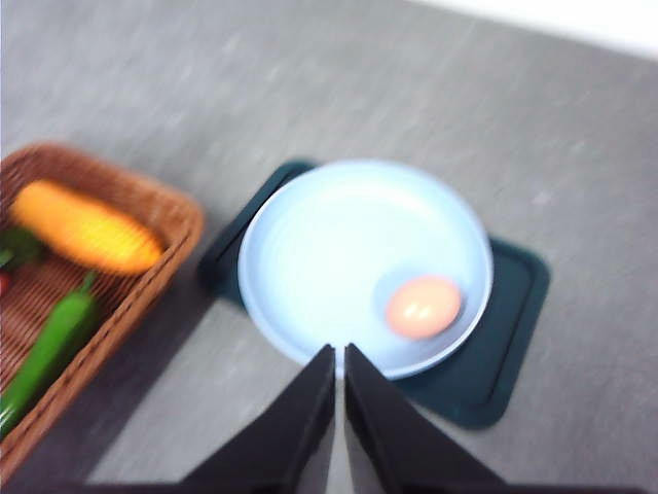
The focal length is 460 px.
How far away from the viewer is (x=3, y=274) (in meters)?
0.371

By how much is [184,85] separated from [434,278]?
14.98 inches

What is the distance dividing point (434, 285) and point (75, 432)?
27.4cm

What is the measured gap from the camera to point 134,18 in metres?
0.618

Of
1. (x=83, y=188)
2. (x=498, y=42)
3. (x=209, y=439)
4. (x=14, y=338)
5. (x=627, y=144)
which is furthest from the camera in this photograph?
(x=498, y=42)

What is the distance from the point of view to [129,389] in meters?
0.345

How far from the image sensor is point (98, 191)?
1.305 ft

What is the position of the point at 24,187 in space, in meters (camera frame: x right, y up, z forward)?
(-0.265, 0.049, 0.395)

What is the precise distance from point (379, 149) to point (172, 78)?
0.869ft

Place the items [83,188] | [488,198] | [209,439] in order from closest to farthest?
[209,439] → [83,188] → [488,198]

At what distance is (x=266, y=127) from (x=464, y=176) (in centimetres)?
21.4

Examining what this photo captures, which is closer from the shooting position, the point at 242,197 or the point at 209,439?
the point at 209,439

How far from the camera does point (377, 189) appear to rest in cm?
42.3

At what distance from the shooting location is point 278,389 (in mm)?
344

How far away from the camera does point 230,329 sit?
371 mm

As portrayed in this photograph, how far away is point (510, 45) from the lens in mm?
575

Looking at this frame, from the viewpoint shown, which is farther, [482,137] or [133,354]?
[482,137]

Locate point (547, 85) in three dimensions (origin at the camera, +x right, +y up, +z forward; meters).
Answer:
(0.239, 0.182, 0.533)

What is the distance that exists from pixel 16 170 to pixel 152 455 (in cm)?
25.8

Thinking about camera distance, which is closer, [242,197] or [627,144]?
[242,197]

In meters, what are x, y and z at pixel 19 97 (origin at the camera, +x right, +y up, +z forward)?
(-0.364, 0.170, 0.531)

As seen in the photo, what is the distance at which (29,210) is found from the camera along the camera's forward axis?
0.369 m

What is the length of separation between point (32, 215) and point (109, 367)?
13.5 centimetres
